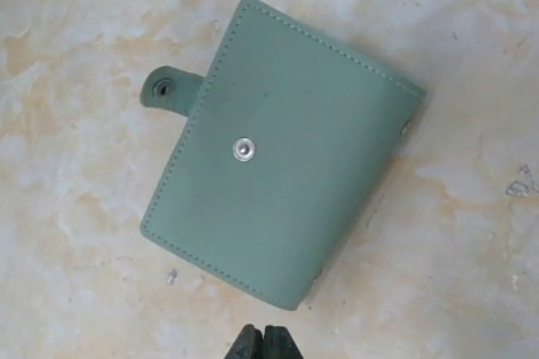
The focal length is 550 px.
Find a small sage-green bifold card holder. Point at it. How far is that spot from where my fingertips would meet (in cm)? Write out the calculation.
Where the fingertips would meet: pixel (267, 335), depth: about 14.9 cm
Small sage-green bifold card holder: pixel (298, 109), depth: about 21.2 cm
Ahead = object depth - fingertip depth = 21.2 - 14.9 = 6.3 cm
Right of the fingertips: about 1.0 cm
Down from the fingertips: about -7.9 cm
Total distance = sqrt(ahead^2 + right^2 + down^2) = sqrt(6.3^2 + 1.0^2 + (-7.9)^2) = 10.2 cm
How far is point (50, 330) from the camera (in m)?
0.34
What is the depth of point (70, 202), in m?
0.33
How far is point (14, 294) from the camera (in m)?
0.36
